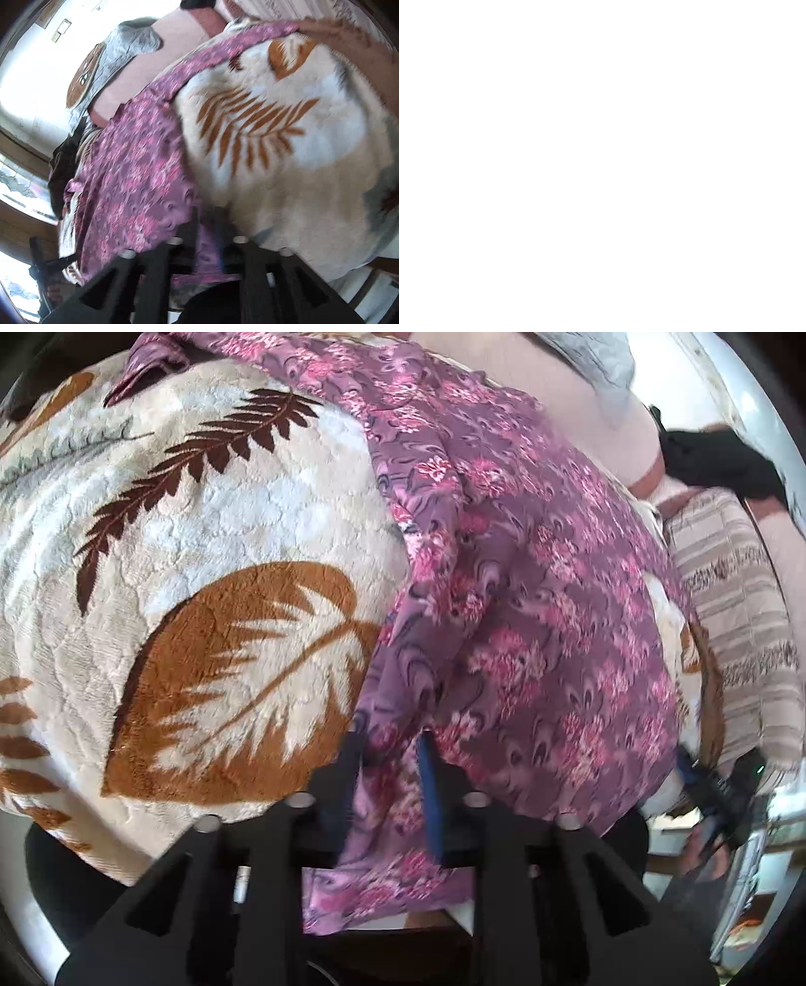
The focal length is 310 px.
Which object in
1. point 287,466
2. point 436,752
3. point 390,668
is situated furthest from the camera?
point 287,466

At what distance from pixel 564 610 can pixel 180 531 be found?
0.862 ft

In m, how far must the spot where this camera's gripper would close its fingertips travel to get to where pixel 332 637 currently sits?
0.053

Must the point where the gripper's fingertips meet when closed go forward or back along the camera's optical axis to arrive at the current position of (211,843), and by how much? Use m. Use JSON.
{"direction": "back", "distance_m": 0.073}

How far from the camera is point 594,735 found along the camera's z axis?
0.203m

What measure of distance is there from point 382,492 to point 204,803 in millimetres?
194

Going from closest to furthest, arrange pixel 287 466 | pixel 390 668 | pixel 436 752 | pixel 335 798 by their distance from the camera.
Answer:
pixel 335 798 < pixel 436 752 < pixel 390 668 < pixel 287 466

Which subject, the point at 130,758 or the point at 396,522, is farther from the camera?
the point at 396,522

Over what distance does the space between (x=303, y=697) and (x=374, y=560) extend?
0.265ft

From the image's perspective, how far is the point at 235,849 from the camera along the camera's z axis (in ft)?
0.206

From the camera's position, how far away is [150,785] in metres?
0.097

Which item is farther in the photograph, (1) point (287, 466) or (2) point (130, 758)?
(1) point (287, 466)

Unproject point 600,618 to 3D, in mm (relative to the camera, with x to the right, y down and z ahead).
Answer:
(201, -42, 242)

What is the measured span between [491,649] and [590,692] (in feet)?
0.376

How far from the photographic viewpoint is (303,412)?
0.168 meters

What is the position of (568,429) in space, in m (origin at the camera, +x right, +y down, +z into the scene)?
(0.365, -0.473, 0.413)

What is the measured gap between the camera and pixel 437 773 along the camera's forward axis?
95 millimetres

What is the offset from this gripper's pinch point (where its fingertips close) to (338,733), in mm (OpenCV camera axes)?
(-21, -3, 3)

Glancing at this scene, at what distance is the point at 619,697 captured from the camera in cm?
23.3

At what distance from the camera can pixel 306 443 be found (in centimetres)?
16.4

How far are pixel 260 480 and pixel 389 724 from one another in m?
0.150

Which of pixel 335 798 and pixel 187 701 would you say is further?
pixel 187 701

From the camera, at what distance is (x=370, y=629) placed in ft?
0.487

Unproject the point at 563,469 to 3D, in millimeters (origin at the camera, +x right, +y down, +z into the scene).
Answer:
(235, -258, 305)

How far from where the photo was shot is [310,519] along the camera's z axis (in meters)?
0.153

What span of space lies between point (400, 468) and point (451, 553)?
0.238 ft

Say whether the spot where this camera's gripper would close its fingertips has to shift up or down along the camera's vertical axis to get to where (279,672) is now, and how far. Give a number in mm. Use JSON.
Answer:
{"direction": "up", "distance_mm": 30}
